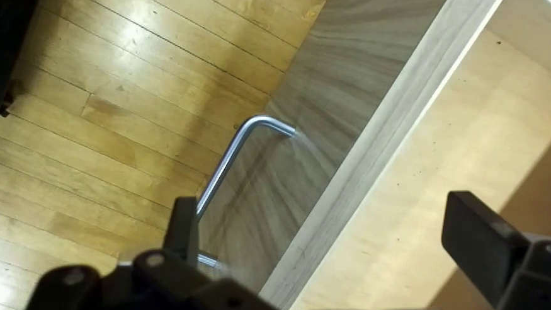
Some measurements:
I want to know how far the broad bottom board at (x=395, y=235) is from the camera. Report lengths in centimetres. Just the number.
36.7
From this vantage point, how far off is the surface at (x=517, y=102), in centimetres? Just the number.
35.0
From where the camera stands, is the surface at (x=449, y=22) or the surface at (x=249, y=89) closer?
surface at (x=449, y=22)
